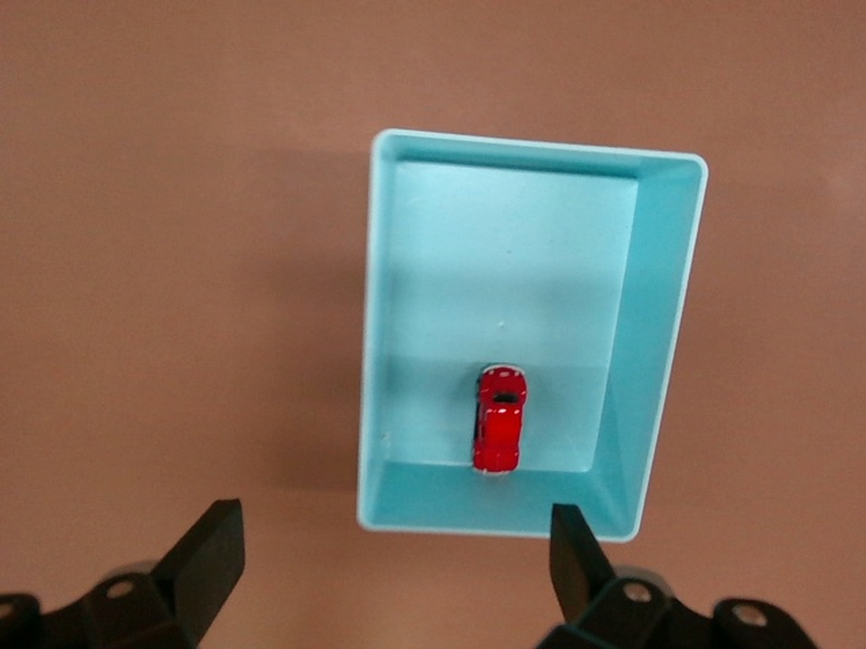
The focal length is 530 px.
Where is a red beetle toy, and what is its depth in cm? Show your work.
Position in the image: (497, 419)
Opposite edges: (496, 472), (504, 365)
Size in pixels = sqrt((504 - 496)^2 + (472 - 365)^2) = 107 px
True size: about 10.0 cm
Distance from the camera = focal length * true size / size in pixels = 530 * 10.0 / 107 = 49.5 cm
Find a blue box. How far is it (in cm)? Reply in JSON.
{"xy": [533, 256], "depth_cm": 48.3}
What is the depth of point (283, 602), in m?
0.57
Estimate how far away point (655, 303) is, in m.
0.43
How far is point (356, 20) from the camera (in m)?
0.43
